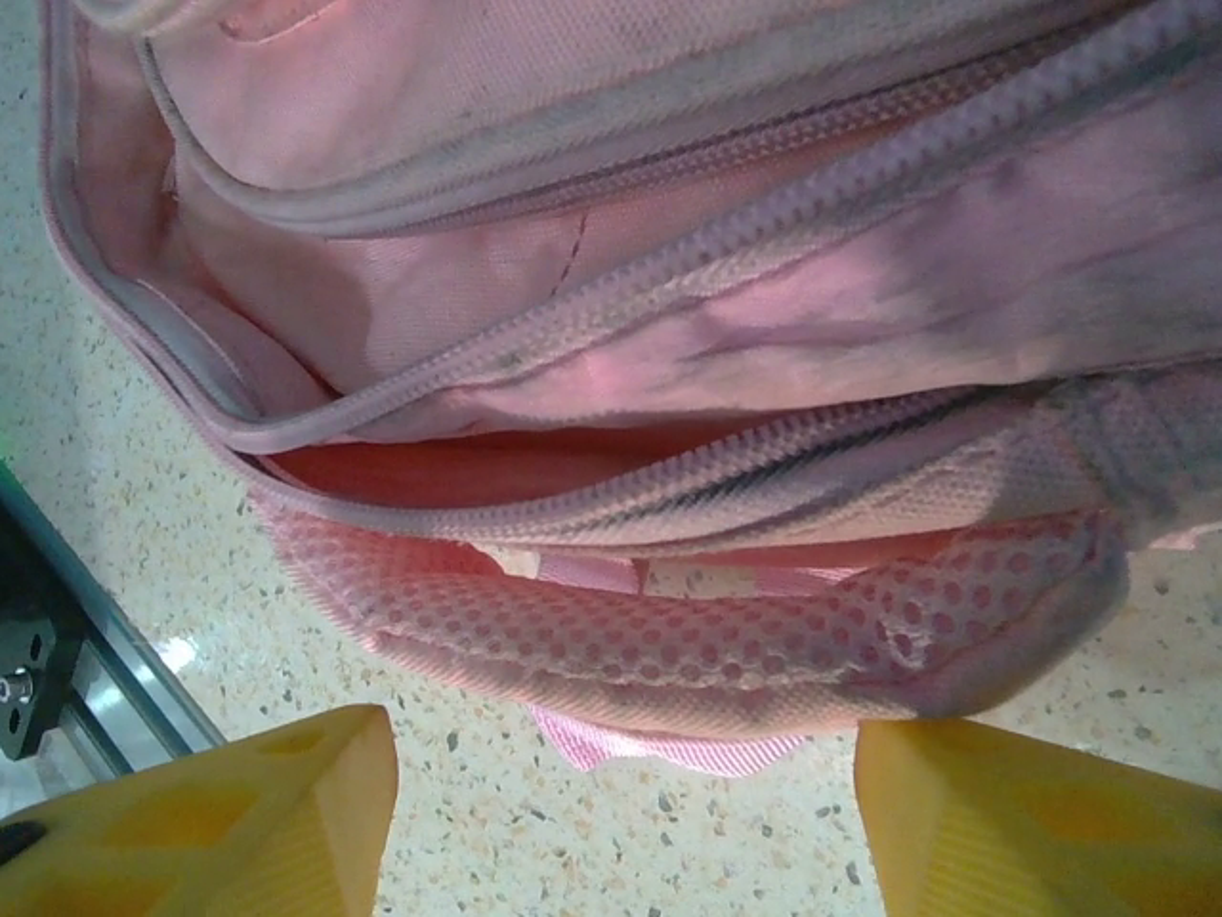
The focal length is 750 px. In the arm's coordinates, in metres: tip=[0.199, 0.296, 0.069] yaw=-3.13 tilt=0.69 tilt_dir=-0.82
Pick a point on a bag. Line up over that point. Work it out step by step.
Bag: pixel (791, 291)
Going straight down, the gripper lands at: (624, 743)
Gap right in the image: about 0.025 m
Gap up in the image: about 0.052 m
Image right, in the arm's axes = (cos(yaw), sin(yaw)) = (cos(-3.13), sin(-3.13)) = (-1.000, -0.012)
Image up, in the arm's axes = (-sin(yaw), cos(yaw)) = (0.012, -1.000)
Move = gap right * image right + gap up * image up = 0.025 * (-1.000, -0.012) + 0.052 * (0.012, -1.000) = (-0.024, -0.052) m
Goal = tip + move = (0.199, 0.296) + (-0.024, -0.052) = (0.175, 0.244) m
Distance to move = sqrt((-0.024)^2 + (-0.052)^2) = 0.057 m
Lined up already (within 0.02 m)? 0.057 >= 0.02, so no
